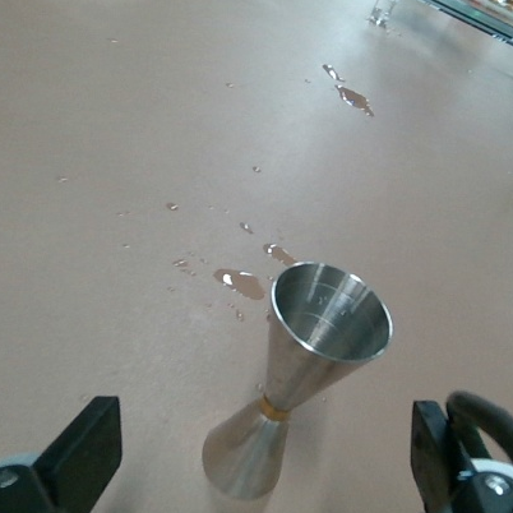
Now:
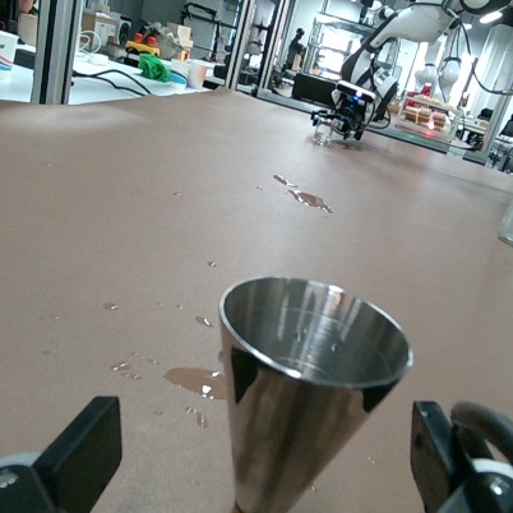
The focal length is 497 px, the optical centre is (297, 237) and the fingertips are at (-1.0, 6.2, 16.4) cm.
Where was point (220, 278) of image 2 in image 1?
[263, 185]
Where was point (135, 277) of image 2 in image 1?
[192, 178]
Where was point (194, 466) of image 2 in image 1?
[232, 350]
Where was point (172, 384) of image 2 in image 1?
[219, 282]
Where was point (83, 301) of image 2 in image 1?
[149, 200]
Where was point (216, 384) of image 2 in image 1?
[254, 286]
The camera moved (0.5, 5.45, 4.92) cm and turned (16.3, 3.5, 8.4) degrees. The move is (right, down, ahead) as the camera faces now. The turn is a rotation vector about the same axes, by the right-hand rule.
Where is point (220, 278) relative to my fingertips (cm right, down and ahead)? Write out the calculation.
In image 1: (263, 185)
Lens distortion: small
With the camera's turn undone = (263, 185) rotated by (-16.3, -3.5, -8.4) degrees = (235, 335)
Disparity in y = 335 - 278 = 57 px
Pixels from centre = 335 - 237 = 98 px
Depth = (focal length * move down - pixels from centre * move ahead) / disparity = (497 * 5.45 - 98 * 4.92) / 57 = (2708.65 - 482.16) / 57 = 2226.49 / 57 = 39.1 cm
Right of the camera = (x - centre x) * depth / focal length = (220 - 297) * 39.1 / 497 = -6.1 cm
Down from the camera = (y - centre y) * depth / focal length = (278 - 237) * 39.1 / 497 = 3.2 cm
Offset = (right, down, depth) - fingertips = (-6.1, 3.2, 39.1) - (-1.0, 6.2, 16.4) = (-5.1, -3.0, 22.7) cm
Would the fingertips close on that exact spot? no
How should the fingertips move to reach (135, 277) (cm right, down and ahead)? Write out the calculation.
In image 1: (192, 178)
Lens distortion: small
With the camera's turn undone = (192, 178) rotated by (-16.3, -3.5, -8.4) degrees = (161, 339)
Disparity in y = 339 - 277 = 62 px
Pixels from centre = 339 - 237 = 102 px
Depth = (focal length * move down - pixels from centre * move ahead) / disparity = (497 * 5.45 - 102 * 4.92) / 62 = (2708.65 - 501.84) / 62 = 2206.81 / 62 = 35.6 cm
Right of the camera = (x - centre x) * depth / focal length = (135 - 297) * 35.6 / 497 = -11.6 cm
Down from the camera = (y - centre y) * depth / focal length = (277 - 237) * 35.6 / 497 = 2.9 cm
Offset = (right, down, depth) - fingertips = (-11.6, 2.9, 35.6) - (-1.0, 6.2, 16.4) = (-10.6, -3.3, 19.2) cm
Would the fingertips close on that exact spot? no
